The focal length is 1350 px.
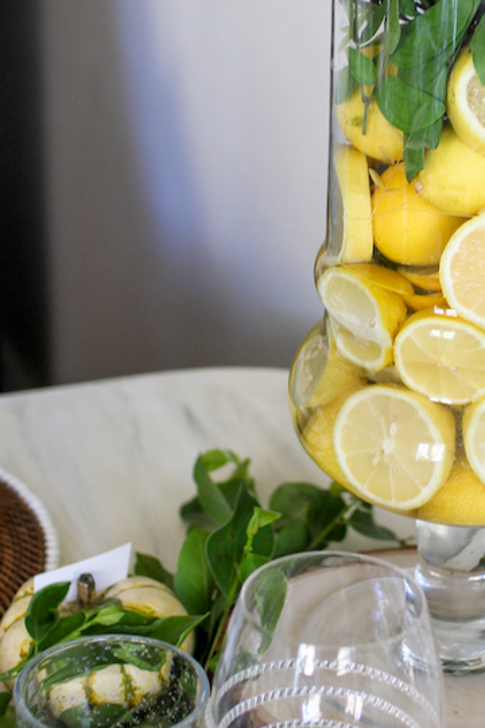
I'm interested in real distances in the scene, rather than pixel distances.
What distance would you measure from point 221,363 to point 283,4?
465 mm

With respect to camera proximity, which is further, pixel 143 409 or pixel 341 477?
pixel 143 409

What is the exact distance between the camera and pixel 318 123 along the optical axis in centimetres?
122

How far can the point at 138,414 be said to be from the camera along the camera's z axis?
3.43 feet

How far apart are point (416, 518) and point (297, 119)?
2.19 feet

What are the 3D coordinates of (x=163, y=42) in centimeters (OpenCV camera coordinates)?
(-9, -38, 159)

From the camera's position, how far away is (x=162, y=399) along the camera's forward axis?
1069 mm

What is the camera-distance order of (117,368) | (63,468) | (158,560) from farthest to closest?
(117,368) > (63,468) > (158,560)

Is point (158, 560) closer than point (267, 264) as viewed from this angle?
Yes

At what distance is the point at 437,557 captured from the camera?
71 centimetres

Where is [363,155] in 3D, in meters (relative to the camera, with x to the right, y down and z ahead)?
(0.06, -0.10, 0.62)

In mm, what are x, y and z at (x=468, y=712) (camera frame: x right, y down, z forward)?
(115, 177, 692)

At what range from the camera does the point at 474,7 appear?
56 cm

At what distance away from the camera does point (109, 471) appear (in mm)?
970

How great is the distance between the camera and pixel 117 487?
950 mm

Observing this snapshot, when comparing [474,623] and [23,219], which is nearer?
[474,623]

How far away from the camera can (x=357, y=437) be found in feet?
2.13

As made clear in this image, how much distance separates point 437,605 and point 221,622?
116 mm

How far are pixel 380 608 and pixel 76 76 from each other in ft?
4.83

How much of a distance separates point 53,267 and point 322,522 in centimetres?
134

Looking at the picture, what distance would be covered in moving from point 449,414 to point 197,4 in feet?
3.13

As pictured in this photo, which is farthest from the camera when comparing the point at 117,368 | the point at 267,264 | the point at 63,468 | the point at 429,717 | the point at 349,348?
the point at 117,368

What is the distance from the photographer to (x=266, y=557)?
73cm
